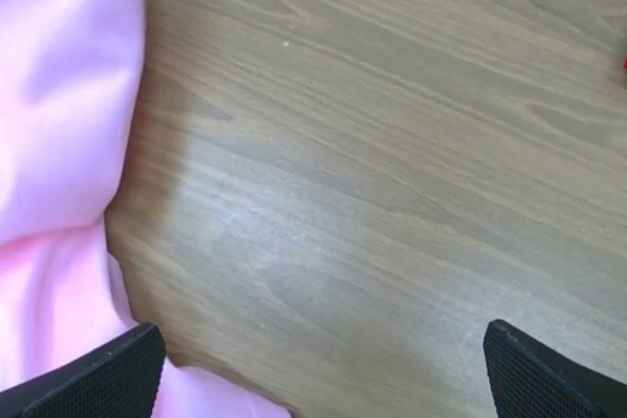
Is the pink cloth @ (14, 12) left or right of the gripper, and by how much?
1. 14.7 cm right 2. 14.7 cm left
2
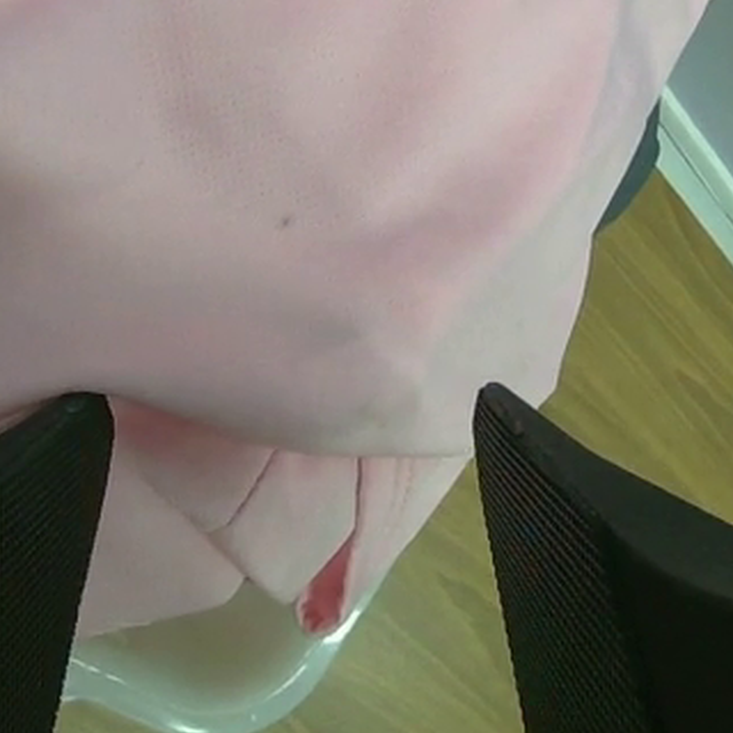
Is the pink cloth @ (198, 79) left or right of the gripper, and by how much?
1.6 cm left.
